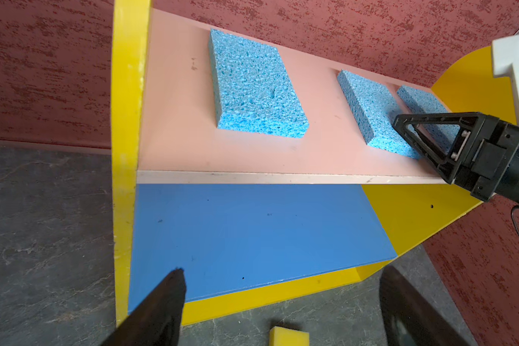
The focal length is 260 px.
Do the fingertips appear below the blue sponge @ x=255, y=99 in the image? Yes.
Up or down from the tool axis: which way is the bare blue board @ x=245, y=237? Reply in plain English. For pointing at the bare blue board @ x=245, y=237, the required vertical shift in the end effector's frame is down.
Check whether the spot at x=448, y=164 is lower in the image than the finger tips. No.
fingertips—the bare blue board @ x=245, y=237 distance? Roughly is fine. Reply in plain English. Measured from the fingertips, the bare blue board is 36 cm away.
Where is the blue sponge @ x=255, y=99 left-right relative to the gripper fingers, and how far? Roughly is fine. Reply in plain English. Centering the tool tip on the blue sponge @ x=255, y=99 calls for a sideways translation of 2 cm to the left.
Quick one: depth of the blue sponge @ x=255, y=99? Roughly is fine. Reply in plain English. The blue sponge @ x=255, y=99 lies at roughly 21 cm from the camera.
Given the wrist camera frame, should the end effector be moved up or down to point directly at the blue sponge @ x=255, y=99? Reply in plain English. Per the wrist feed, pointing the jaws at the blue sponge @ x=255, y=99 needs a move up.
